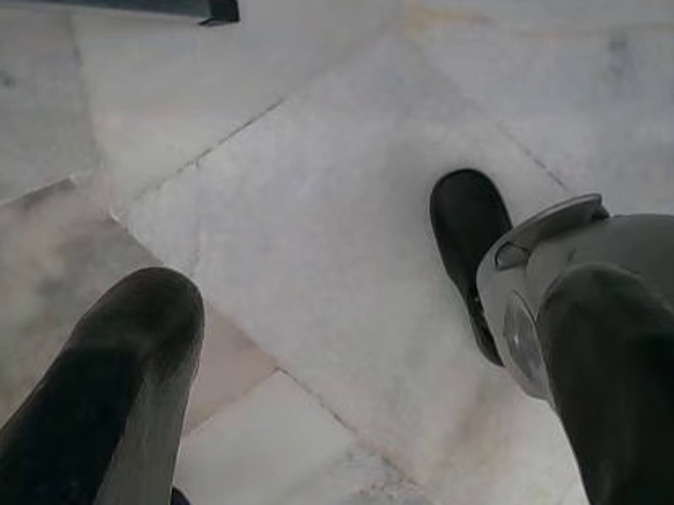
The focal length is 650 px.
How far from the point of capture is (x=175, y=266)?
0.626 meters

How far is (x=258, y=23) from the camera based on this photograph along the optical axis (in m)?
0.590

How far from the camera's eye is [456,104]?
0.600 metres

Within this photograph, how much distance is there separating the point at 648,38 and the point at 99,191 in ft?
1.692

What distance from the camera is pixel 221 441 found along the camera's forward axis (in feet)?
2.120

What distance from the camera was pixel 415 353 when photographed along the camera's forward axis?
2.070 feet

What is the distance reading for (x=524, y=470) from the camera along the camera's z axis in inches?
25.20

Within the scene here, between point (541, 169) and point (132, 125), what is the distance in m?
0.379

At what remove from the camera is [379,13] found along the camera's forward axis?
0.587m

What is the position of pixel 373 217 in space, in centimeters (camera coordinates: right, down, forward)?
(3.5, -3.2, 61.8)

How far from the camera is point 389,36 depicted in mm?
594

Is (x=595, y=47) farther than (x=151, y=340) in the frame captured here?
Yes

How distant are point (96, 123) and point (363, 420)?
0.383 meters

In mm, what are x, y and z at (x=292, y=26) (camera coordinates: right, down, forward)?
(-39, -201, 587)

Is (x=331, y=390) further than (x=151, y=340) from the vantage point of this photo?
Yes

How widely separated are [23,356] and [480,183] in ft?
1.585

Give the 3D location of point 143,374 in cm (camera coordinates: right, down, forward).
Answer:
(-2.1, 1.3, 6.9)

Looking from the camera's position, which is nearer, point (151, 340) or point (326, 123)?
point (151, 340)

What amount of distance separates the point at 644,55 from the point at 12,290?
63.4cm

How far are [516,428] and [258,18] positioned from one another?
1.494 ft

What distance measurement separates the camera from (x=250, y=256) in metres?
0.618
